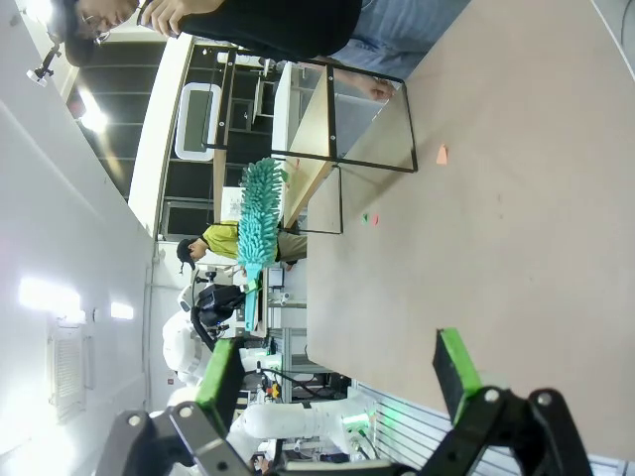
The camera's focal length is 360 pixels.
**Question:** From the camera's point of view, which is nearer: the surface at (48, 297) or the surface at (161, 179)?
A) the surface at (48, 297)
B) the surface at (161, 179)
**Answer:** A

**Question:** Distance from camera: which is greater, the surface at (595, 79) or the surface at (396, 109)?
A) the surface at (595, 79)
B) the surface at (396, 109)
**Answer:** B

**Question:** Identify whichever of the surface at (63, 289) and the surface at (168, 436) lies farther from the camera.
A) the surface at (168, 436)
B) the surface at (63, 289)
**Answer:** B

**Question:** Say the depth of the surface at (106, 122).
A) 27.5 feet
B) 48.9 feet
C) 15.4 feet
**Answer:** C

**Question:** Tell me the distance between the surface at (48, 297) and the surface at (63, 289).
A) 2.0 feet
B) 1.0 feet
C) 0.5 feet
**Answer:** B

**Question:** Determine the distance from the surface at (106, 122) to the surface at (168, 436).
A) 19.7 feet
B) 13.4 feet
**Answer:** A

